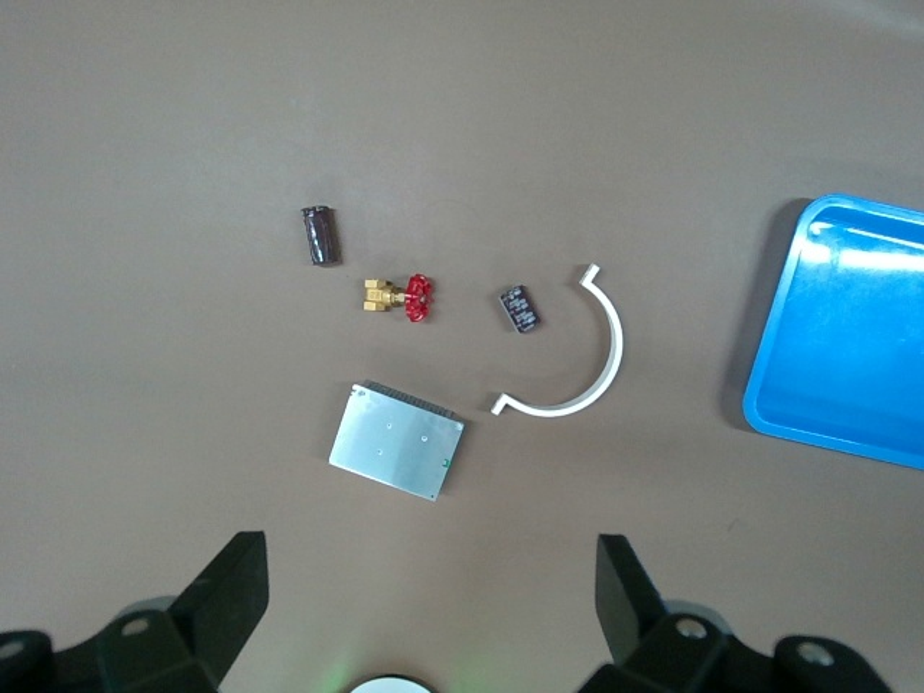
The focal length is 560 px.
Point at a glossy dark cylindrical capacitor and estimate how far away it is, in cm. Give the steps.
Pixel: (319, 217)
Endpoints: (316, 207), (327, 264)
Size in the image = sqrt((327 - 316)**2 + (264 - 207)**2) = 58 px
True size ~ 6.2 cm
Depth = focal length * true size / size in the image = 560 * 6.2 / 58 = 59.9 cm
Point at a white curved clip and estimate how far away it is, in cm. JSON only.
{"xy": [559, 410], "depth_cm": 63.0}
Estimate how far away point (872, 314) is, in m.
0.62
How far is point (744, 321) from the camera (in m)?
0.62
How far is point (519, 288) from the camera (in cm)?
62.0
